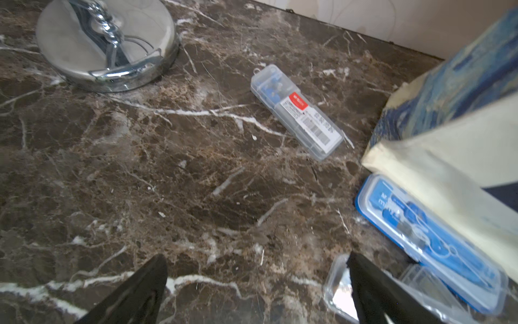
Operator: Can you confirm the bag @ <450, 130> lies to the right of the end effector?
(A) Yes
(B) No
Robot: A
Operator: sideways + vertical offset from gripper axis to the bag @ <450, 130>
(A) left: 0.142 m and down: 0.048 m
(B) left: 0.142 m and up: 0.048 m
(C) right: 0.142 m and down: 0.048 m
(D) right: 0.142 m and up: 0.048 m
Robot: D
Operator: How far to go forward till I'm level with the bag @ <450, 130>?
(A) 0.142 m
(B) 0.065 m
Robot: B
